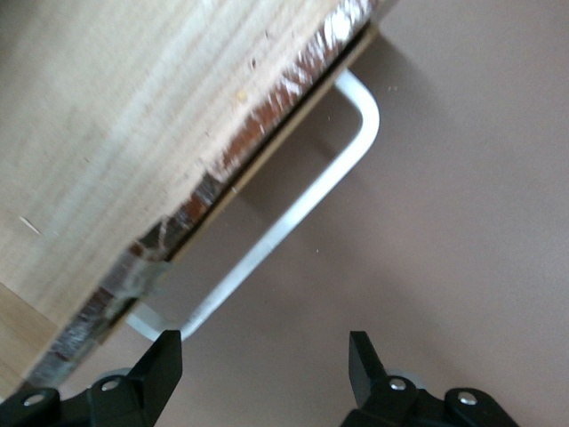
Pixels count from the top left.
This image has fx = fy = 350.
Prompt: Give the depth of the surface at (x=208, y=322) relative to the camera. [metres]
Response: 0.345m

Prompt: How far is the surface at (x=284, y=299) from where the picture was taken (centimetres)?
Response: 32.8cm

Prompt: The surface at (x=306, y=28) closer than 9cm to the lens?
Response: no

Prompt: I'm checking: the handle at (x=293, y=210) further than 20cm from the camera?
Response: yes

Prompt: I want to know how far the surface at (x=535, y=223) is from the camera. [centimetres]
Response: 28.2cm

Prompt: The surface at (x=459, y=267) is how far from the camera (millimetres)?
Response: 298mm

